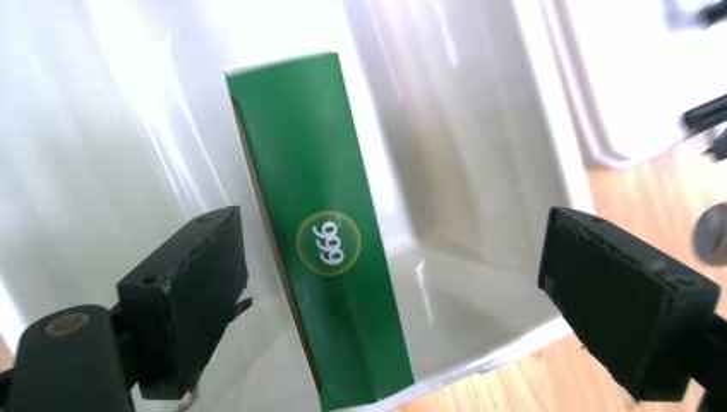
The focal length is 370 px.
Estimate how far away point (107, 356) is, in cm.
5.3
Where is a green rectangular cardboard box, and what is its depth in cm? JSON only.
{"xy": [321, 284], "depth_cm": 10.0}
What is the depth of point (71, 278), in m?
0.23
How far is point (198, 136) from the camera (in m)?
0.22
